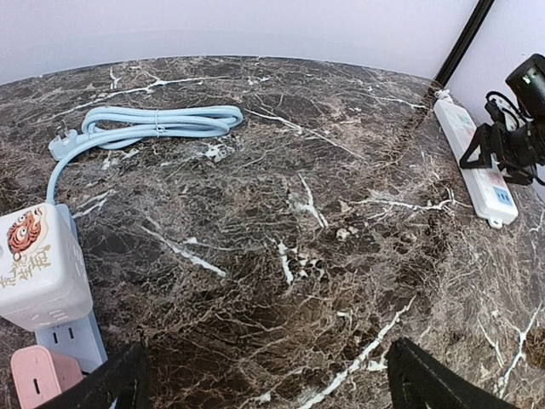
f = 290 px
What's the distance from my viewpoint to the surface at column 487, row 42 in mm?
roughly 570 mm
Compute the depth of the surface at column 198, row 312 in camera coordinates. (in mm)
roughly 207 mm
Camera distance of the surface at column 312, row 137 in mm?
roughly 366 mm
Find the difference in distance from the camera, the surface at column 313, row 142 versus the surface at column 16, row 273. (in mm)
roughly 250 mm
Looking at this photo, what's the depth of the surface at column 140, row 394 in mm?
roughly 79 mm
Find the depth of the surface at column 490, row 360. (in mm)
roughly 221 mm
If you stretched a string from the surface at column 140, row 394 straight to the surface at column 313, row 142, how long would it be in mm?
roughly 331 mm
